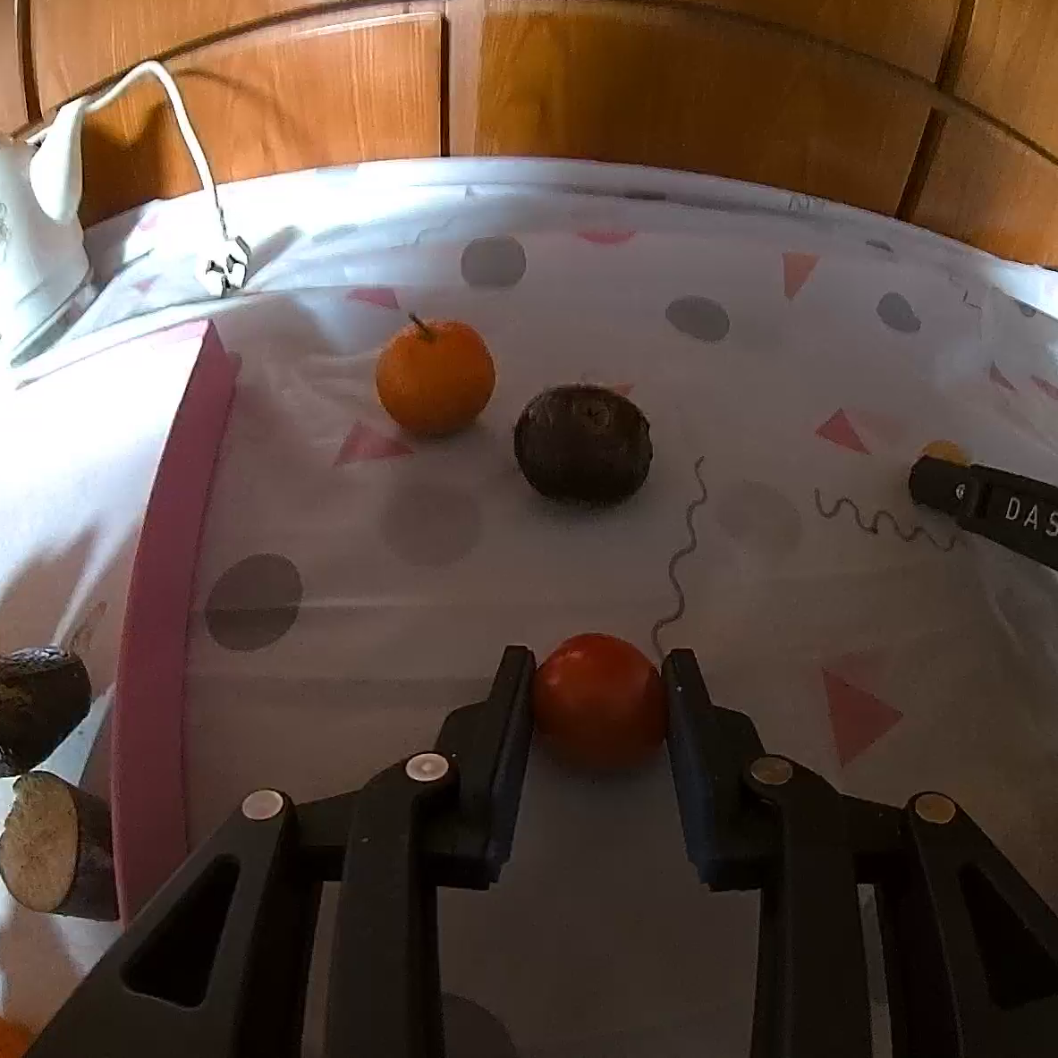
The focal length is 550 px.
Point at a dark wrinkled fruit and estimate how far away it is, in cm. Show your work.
Pixel: (582, 442)
Edge pixels: (514, 444), (650, 444)
Apparent span = 650 - 514 = 136 px
Actual span: about 4.1 cm
Depth = focal length * actual span / apparent span = 550 * 4.1 / 136 = 16.6 cm
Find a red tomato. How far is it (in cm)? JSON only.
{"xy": [602, 713], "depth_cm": 10.4}
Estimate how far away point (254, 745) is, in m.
0.104
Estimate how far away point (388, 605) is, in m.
0.135
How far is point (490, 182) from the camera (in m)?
0.326
